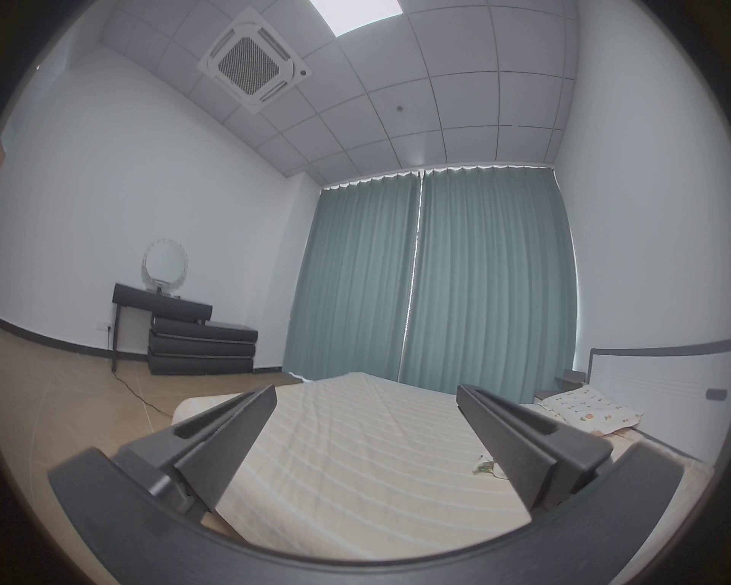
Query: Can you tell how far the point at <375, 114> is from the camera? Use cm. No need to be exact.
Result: I'd estimate 160 cm.
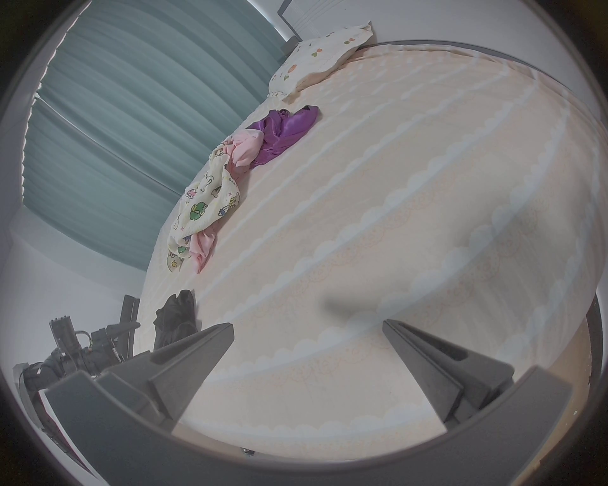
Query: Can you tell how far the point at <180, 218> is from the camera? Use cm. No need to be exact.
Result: I'd estimate 31 cm.
